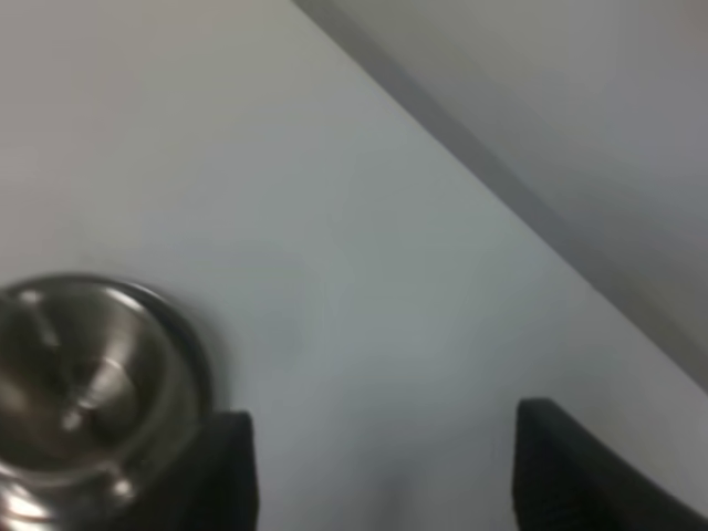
How far is the point at x=84, y=472 from me, looking through this camera, in cm?
18.4 cm
Is the point at x=23, y=368 nearer to the camera than the point at x=517, y=269, or the other way round?
the point at x=23, y=368
Need depth of the point at x=471, y=217 from the camera. Give it in cm.
30.7 cm
what depth is the point at x=594, y=138 at
Give it in cm.
30.8 cm
